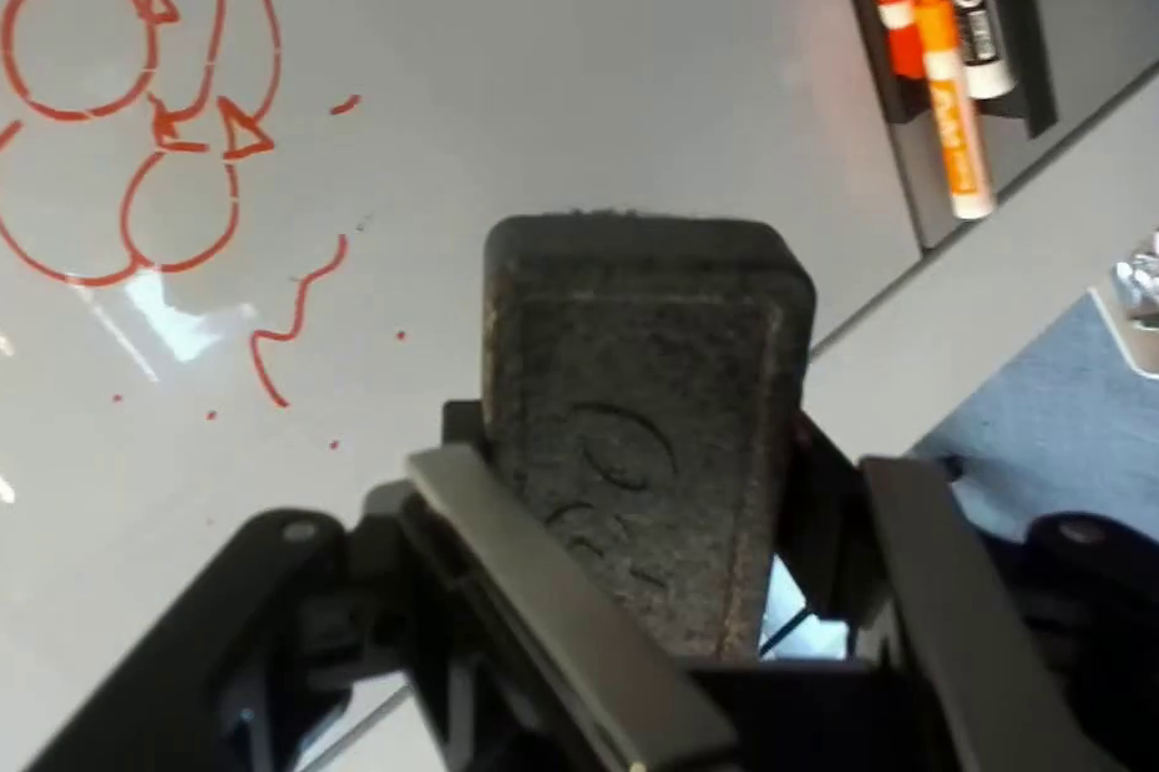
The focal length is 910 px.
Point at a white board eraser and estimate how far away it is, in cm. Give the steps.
Position in the image: (654, 361)
Endpoints: (483, 390), (792, 454)
Size in pixels = sqrt((792 - 483)**2 + (454 - 390)**2) = 316 px
True size ~ 4.9 cm
Distance from the camera = focal length * true size / size in pixels = 910 * 4.9 / 316 = 14.1 cm
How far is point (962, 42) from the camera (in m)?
0.45
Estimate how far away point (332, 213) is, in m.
0.36
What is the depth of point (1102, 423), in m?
1.69
